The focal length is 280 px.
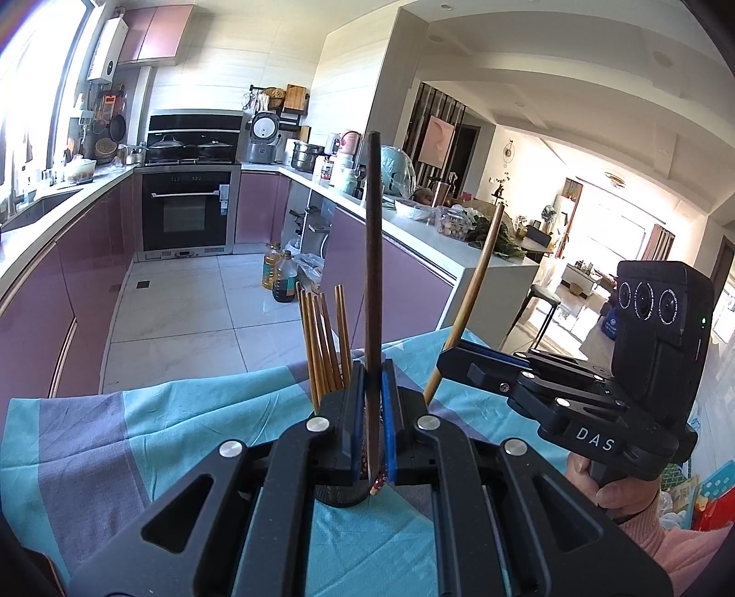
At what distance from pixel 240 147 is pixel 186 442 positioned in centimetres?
249.8

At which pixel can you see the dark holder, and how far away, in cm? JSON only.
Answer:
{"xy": [342, 494], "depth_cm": 22.3}

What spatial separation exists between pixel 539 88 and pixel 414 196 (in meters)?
1.751

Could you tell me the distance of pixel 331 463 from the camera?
0.210 feet

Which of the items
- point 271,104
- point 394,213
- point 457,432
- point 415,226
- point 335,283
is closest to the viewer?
point 457,432

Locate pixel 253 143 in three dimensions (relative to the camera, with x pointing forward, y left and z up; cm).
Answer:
(191.2, 94.1, 124.1)

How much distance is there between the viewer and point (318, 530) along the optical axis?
20.4 centimetres

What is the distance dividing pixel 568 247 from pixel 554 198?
1143mm

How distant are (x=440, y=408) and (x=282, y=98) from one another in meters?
2.717

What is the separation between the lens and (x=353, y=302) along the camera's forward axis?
1.285 meters

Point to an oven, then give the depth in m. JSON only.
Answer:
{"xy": [186, 216], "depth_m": 1.786}

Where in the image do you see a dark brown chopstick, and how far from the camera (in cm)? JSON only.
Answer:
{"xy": [373, 257], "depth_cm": 10.6}

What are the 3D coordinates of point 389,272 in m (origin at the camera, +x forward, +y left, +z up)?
(1.037, -0.072, 0.088)

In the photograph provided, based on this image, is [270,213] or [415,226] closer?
[415,226]

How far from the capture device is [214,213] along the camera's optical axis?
191.1 centimetres

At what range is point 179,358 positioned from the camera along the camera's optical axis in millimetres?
1139

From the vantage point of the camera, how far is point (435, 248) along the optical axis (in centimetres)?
84.8

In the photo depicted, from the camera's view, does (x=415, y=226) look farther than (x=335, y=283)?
No

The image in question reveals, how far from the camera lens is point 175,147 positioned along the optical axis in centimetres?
155.8

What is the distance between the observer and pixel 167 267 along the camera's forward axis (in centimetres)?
175.6
